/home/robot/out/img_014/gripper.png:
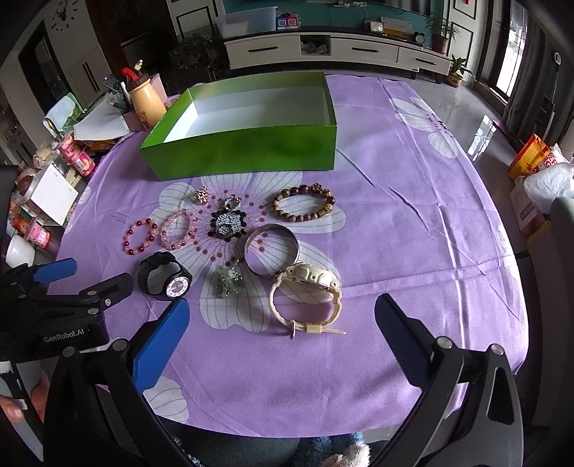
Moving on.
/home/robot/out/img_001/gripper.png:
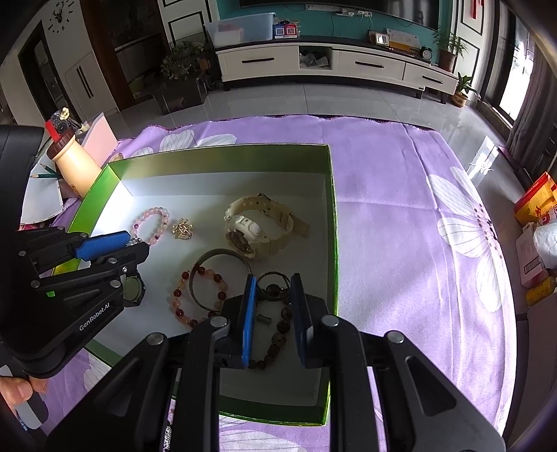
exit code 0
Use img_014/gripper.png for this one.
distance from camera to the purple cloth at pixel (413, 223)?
Roughly 23.7 cm

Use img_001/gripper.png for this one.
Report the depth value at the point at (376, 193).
Roughly 23.6 cm

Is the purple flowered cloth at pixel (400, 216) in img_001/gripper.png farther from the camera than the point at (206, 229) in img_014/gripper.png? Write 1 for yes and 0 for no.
0

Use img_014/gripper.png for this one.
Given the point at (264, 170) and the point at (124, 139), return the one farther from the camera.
The point at (124, 139)

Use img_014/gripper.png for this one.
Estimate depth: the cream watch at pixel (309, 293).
Roughly 21.2 cm

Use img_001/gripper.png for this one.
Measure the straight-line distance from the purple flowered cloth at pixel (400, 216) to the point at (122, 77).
Roughly 292.5 cm

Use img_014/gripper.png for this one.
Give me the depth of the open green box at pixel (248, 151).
Roughly 26.6 cm

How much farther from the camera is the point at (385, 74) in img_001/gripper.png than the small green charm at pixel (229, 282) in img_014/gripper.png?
98.5 cm

